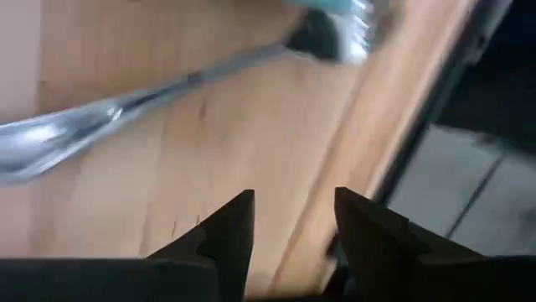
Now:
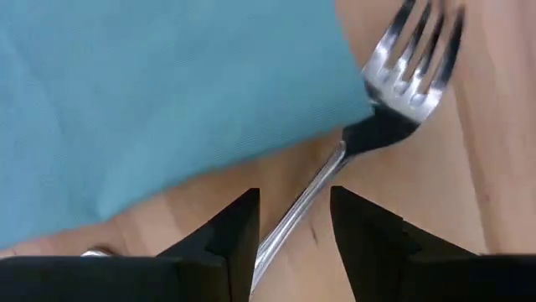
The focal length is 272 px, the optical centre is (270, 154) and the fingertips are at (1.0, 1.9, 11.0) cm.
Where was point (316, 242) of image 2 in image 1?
[201, 115]
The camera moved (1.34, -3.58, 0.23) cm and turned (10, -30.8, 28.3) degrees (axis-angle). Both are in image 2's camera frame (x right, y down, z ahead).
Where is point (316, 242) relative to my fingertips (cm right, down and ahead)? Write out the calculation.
In image 1: (201, 115)
Lens distortion: small
Without the rotation = (201, 115) rotated by (-10, 30.8, -28.3) degrees = (347, 163)
Shift in y = 163 - 242 = -79 px
Pixels from centre = 163 - 154 = 9 px
Depth = (focal length × move down - pixels from centre × move ahead) / shift = (272 × (-3.58) - 9 × 0.23) / (-79) = (-973.76 - 2.07) / (-79) = -975.83 / (-79) = 12.4 cm
Right of the camera = (x - centre x) × depth / focal length = (316 - 270) × 12.4 / 272 = 2.1 cm
Down from the camera = (y - centre y) × depth / focal length = (242 - 154) × 12.4 / 272 = 4.0 cm
Offset = (right, down, depth) - fingertips = (2.1, 4.0, 12.4) - (1.0, 1.9, 11.0) = (1.1, 2.1, 1.4) cm
Would closing now pinch that exact spot? no
